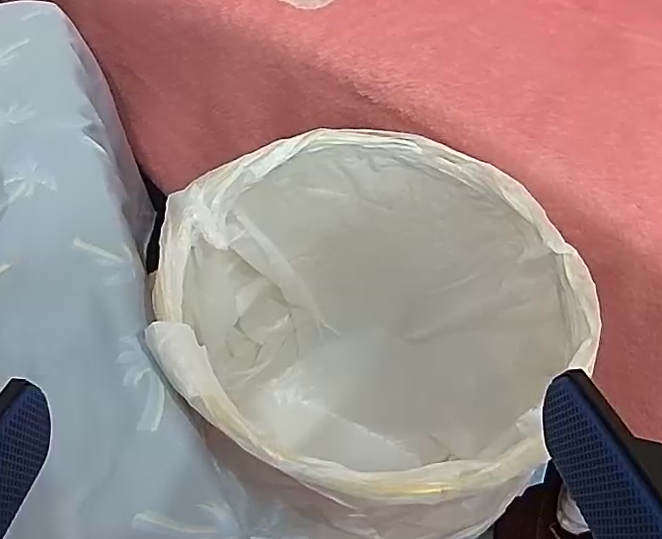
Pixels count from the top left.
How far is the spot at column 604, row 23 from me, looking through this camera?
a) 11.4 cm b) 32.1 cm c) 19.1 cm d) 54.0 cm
d
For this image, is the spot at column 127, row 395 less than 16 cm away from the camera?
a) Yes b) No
b
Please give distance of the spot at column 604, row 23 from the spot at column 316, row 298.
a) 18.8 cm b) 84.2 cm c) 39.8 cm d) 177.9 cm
c
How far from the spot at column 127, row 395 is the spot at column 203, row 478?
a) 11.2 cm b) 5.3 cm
b
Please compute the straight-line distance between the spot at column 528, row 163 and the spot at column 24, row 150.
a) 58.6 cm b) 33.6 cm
b
